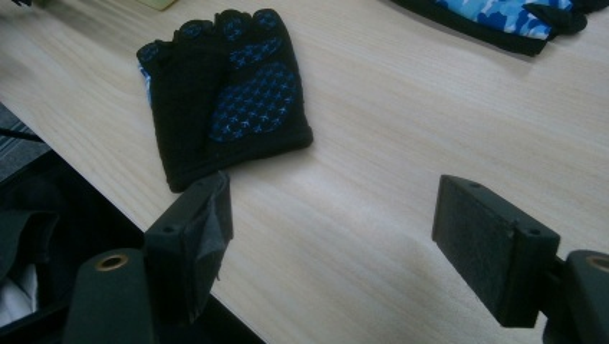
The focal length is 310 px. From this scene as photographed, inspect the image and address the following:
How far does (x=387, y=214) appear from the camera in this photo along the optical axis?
13.2 cm

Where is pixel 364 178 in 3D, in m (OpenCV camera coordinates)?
(0.027, 0.003, 0.141)

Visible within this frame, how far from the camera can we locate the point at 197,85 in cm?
16.7

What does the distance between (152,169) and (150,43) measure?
8.4 centimetres

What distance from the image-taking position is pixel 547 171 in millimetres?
132

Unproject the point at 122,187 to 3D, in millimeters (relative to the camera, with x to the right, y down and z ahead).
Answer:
(-91, 8, 157)

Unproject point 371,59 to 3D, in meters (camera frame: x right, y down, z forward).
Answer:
(0.038, -0.063, 0.174)

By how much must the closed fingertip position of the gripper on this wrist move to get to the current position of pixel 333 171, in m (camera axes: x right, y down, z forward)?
(0.005, -0.007, 0.032)

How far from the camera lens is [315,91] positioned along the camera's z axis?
0.554 feet

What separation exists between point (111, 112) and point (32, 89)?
0.069m

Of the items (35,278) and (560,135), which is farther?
(35,278)

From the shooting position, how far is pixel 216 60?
0.173 metres

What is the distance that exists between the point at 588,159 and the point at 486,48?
75mm

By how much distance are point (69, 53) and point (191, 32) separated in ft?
0.317

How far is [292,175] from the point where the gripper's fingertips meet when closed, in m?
0.037

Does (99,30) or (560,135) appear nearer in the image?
(560,135)

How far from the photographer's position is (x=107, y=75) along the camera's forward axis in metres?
0.198

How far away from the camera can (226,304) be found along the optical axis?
0.406ft

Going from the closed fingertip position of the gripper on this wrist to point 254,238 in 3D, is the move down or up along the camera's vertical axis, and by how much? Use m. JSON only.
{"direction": "down", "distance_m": 0.022}

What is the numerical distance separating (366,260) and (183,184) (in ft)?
0.294

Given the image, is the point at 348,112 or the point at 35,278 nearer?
the point at 348,112

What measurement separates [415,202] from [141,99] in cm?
16.2

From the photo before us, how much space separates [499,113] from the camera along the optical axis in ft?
0.484

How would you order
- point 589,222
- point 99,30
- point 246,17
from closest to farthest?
point 589,222 < point 246,17 < point 99,30

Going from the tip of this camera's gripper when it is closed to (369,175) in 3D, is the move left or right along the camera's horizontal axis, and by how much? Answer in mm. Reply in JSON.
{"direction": "right", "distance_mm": 21}

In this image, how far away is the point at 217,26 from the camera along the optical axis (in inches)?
7.50

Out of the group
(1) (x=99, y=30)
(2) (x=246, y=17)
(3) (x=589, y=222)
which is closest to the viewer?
(3) (x=589, y=222)
